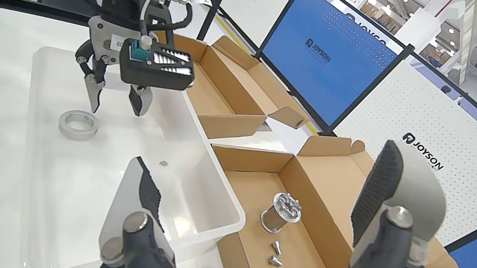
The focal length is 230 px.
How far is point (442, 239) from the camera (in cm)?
167.1
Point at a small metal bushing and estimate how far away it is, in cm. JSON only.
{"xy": [286, 210], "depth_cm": 36.4}
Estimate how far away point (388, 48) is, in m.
2.288
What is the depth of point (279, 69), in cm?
326.0
